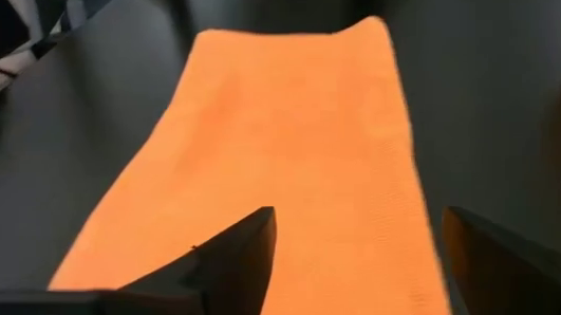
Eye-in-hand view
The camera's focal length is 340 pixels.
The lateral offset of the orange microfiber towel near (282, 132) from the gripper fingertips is 4cm left.
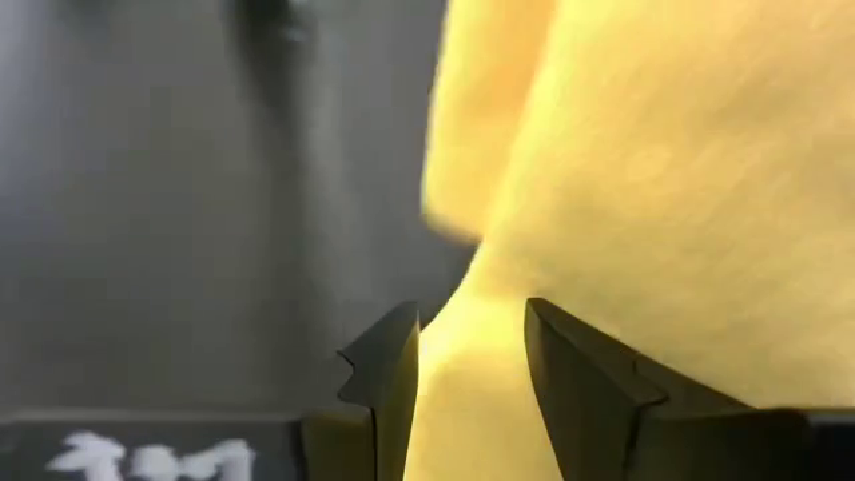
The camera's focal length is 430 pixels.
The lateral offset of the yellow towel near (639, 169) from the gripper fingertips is 3cm right.
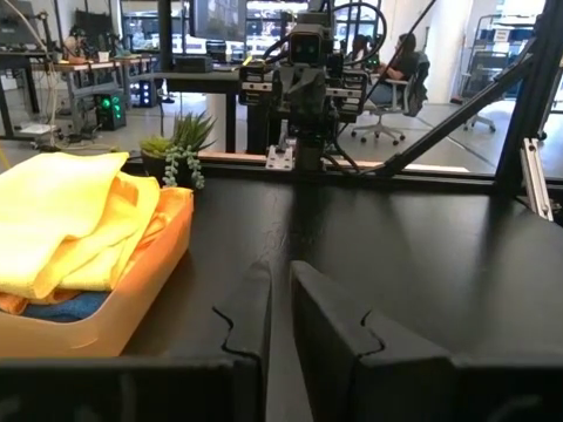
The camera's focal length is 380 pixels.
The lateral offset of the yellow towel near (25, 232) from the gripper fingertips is 20cm left.
